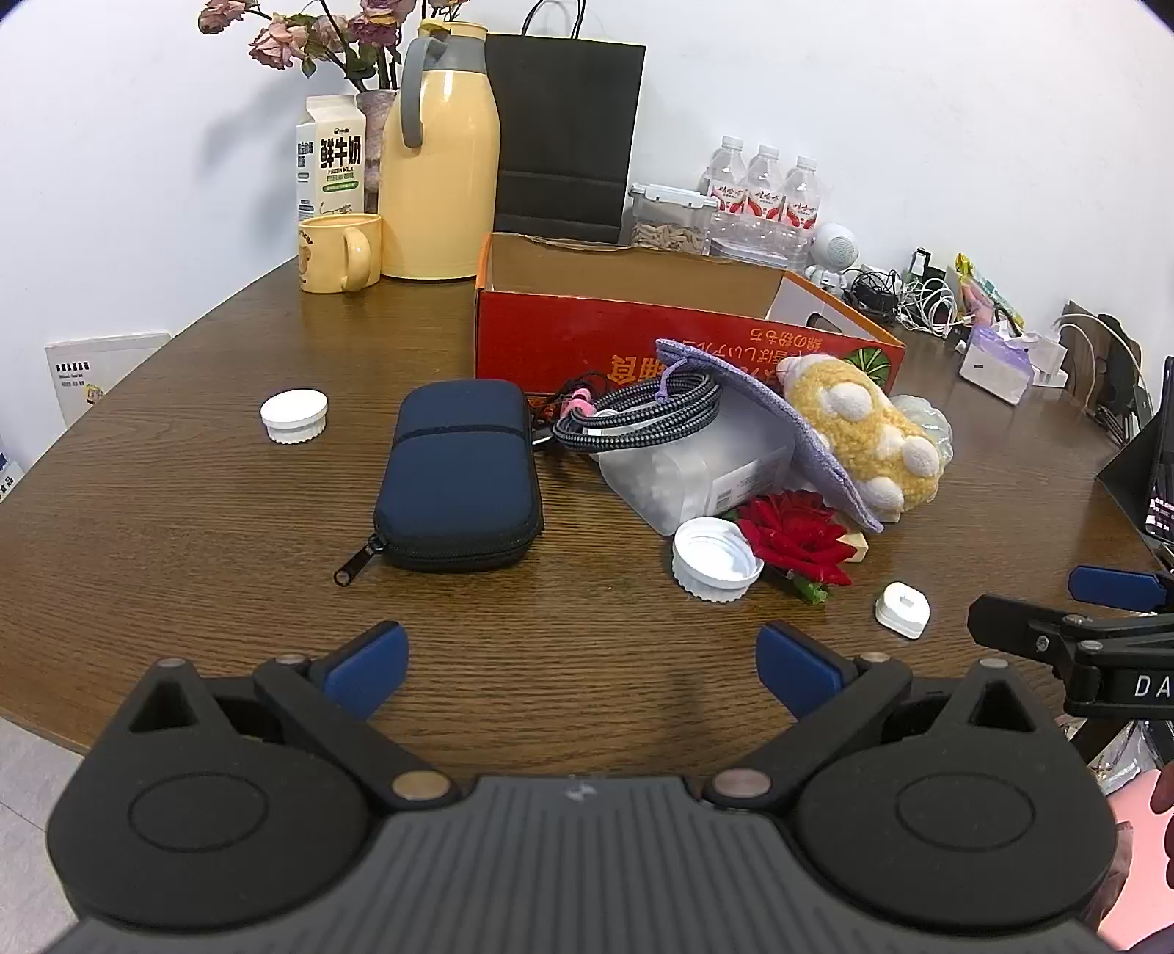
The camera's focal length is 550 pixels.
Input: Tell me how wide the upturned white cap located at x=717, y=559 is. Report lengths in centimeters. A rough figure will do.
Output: 4
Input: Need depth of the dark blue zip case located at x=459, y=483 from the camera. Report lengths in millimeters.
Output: 231
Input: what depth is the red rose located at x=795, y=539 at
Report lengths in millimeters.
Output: 226
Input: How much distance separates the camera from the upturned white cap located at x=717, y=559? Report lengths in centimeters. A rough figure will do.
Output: 22
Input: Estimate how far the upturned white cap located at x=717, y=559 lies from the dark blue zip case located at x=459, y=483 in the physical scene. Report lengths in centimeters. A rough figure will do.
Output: 11
